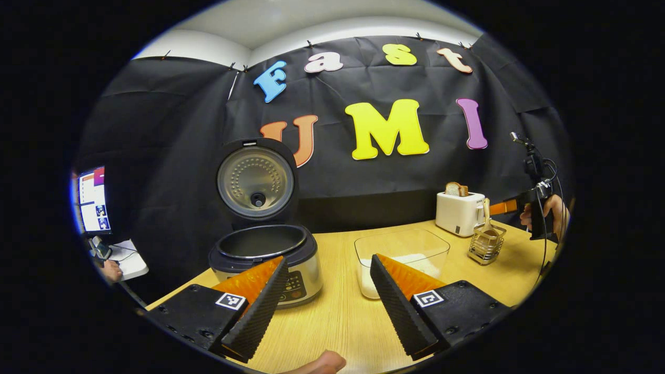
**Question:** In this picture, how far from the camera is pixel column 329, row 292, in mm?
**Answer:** Looks like 294 mm.

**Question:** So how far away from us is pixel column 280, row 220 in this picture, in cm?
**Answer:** Depth: 41.2 cm.

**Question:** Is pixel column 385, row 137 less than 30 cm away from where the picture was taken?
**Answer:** no

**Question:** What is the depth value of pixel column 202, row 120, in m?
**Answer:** Its depth is about 0.688 m.

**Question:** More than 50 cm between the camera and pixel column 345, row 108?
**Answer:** yes

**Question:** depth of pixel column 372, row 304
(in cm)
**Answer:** Roughly 23.4 cm from the viewpoint.

